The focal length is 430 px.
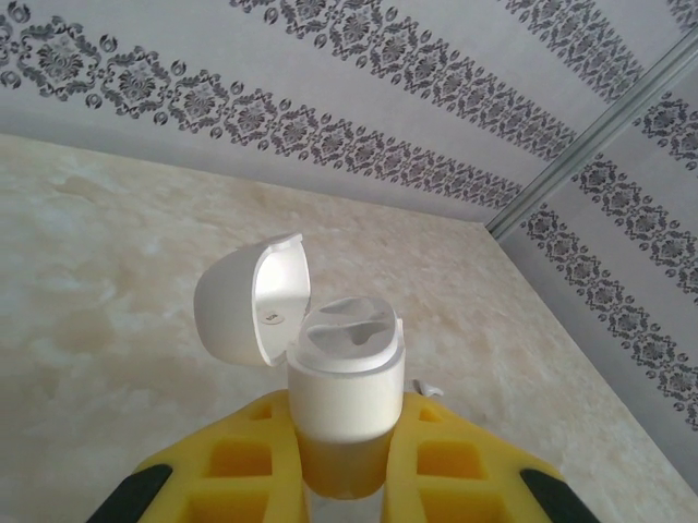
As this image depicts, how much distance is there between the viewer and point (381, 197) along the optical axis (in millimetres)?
686

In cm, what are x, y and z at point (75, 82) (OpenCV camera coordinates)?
(-22.8, -15.7, 36.4)

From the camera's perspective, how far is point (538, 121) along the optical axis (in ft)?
2.34

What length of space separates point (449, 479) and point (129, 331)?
11.63 inches

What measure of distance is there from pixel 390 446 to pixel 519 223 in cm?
92.6

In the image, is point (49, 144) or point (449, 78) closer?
point (49, 144)

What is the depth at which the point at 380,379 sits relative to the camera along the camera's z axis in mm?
69

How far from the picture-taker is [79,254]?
1.056 feet

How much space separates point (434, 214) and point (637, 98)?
401 mm

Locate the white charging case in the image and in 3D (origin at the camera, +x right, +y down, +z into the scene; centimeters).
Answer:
(344, 398), at (0.0, 2.1, 6.8)

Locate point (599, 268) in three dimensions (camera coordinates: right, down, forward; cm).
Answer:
(48.2, 0.7, 79.6)

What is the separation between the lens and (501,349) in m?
0.59

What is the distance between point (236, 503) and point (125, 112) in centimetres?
43.2

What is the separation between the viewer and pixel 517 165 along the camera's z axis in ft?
2.60

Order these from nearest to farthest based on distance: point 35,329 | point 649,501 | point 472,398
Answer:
point 35,329 < point 472,398 < point 649,501

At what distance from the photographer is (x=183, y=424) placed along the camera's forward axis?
0.928ft

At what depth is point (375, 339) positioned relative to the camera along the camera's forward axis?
7.5 cm

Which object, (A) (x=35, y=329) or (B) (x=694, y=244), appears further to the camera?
(B) (x=694, y=244)
